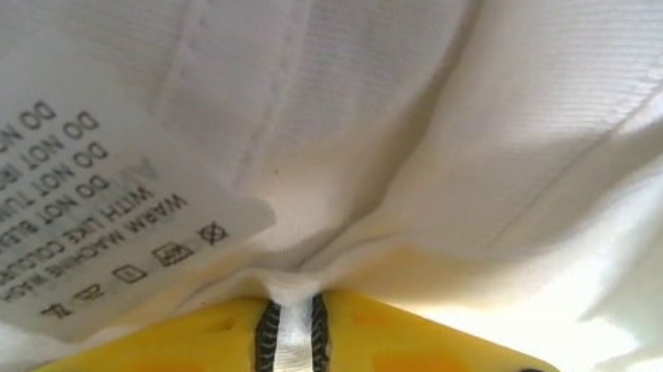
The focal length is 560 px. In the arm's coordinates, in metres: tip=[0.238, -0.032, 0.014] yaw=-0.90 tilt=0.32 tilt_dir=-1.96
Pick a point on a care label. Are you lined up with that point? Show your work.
Care label: pixel (58, 202)
Going straight down, the gripper lands at: (288, 316)
Offset right in the image ≈ -0.027 m
Offset up in the image ≈ 0.035 m
Image right, in the arm's axes = (cos(yaw), sin(yaw)) = (cos(-0.90), sin(-0.90)) = (0.622, -0.783)
Image up, in the arm's axes = (-sin(yaw), cos(yaw)) = (0.783, 0.622)
Move = offset right × image right + offset up × image up = -0.027 × (0.622, -0.783) + 0.035 × (0.783, 0.622) = (0.011, 0.043) m
Target = tip + move = (0.238, -0.032) + (0.011, 0.043) = (0.249, 0.011) m
Length of the move = √(0.011² + 0.043²) = 0.044 m
Lined up (within 0.02 m)? 0.044 ≥ 0.02, so no
